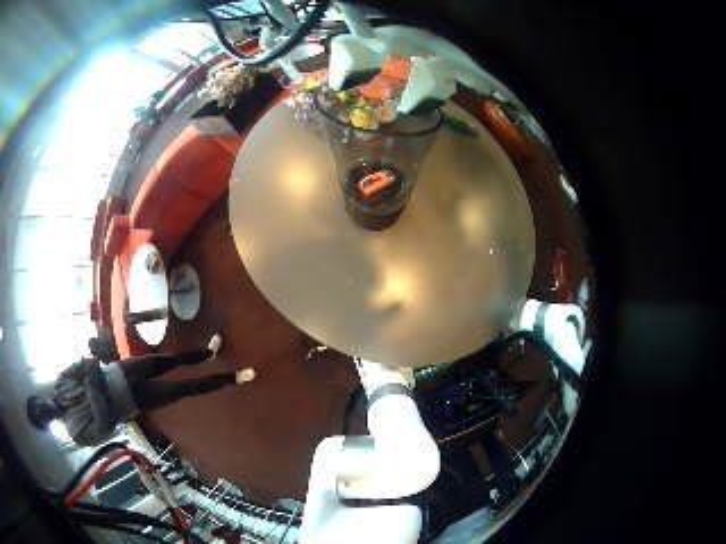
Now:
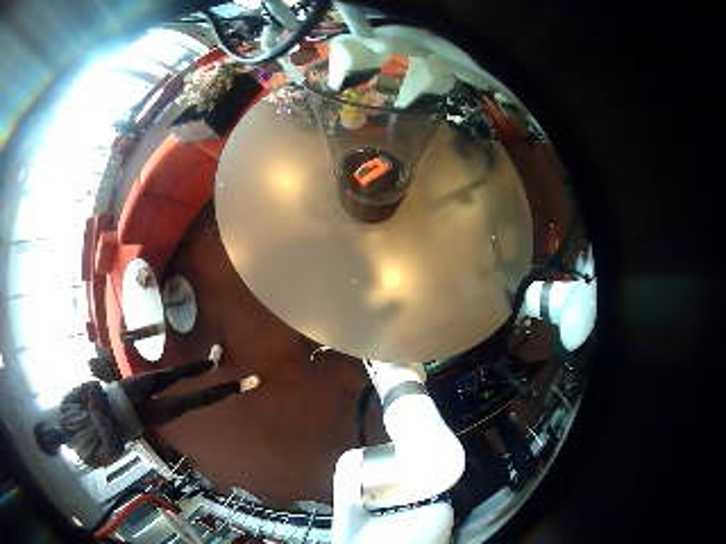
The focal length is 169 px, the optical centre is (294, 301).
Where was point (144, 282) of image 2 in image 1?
[151, 267]
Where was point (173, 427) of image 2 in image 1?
[166, 412]
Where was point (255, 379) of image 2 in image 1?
[251, 372]
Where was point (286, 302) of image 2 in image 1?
[288, 297]
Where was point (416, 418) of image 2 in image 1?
[397, 417]
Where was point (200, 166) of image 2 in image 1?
[217, 160]
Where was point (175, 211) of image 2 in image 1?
[189, 201]
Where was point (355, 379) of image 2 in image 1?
[347, 380]
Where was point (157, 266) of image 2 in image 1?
[166, 253]
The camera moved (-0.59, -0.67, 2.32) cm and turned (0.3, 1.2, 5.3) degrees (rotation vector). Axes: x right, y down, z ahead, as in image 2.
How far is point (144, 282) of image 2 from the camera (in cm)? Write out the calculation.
In image 1: (151, 267)
Lens distortion: too large to triangulate
Depth by eye ≈ 102.7 cm
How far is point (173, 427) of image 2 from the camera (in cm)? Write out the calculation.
In image 1: (166, 412)
Lens distortion: too large to triangulate
Depth by eye ≈ 216.4 cm
